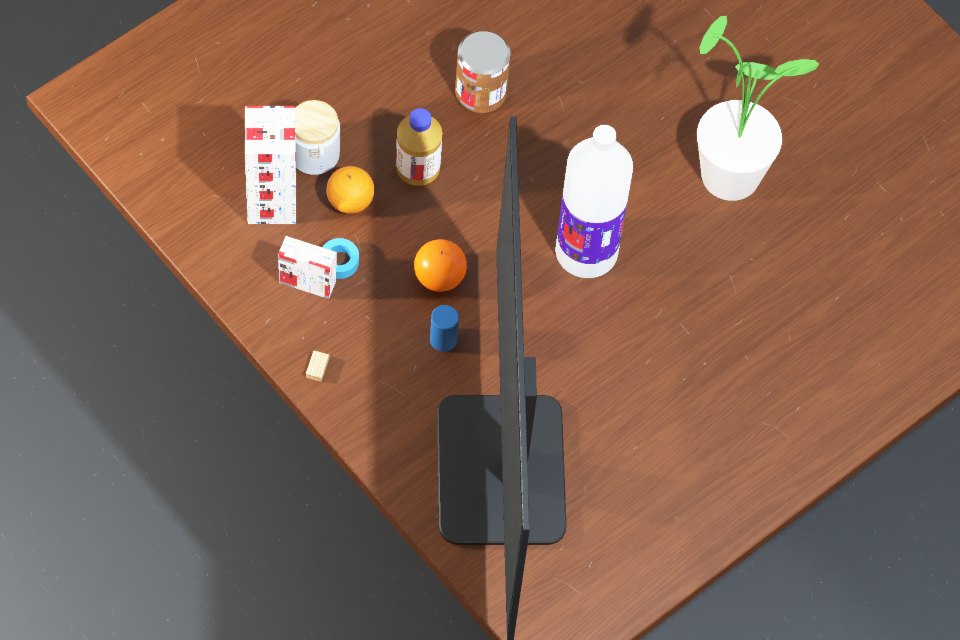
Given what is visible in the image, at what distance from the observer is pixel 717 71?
176.45 inches

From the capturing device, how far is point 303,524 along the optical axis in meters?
4.801

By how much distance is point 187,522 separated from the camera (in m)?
4.794

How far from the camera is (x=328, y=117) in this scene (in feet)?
14.119

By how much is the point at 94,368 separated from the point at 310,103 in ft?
2.630

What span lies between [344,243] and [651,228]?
1.423ft

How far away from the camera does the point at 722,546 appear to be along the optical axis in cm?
412.9

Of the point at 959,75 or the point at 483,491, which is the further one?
the point at 959,75

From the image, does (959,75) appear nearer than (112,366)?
Yes

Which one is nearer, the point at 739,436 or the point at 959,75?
the point at 739,436

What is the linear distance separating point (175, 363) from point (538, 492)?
3.196ft

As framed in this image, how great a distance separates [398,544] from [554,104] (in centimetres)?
78.0

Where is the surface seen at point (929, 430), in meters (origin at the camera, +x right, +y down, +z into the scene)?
(0.715, 0.176, 4.927)

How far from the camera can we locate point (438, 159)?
4.338 m

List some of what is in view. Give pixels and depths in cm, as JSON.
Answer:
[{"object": "box", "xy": [307, 267], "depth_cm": 421.9}, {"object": "block", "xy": [317, 366], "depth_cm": 421.4}]

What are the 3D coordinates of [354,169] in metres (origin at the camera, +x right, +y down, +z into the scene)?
(-0.175, -0.210, 4.311)

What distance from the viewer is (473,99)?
14.425 ft

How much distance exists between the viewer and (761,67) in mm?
4288
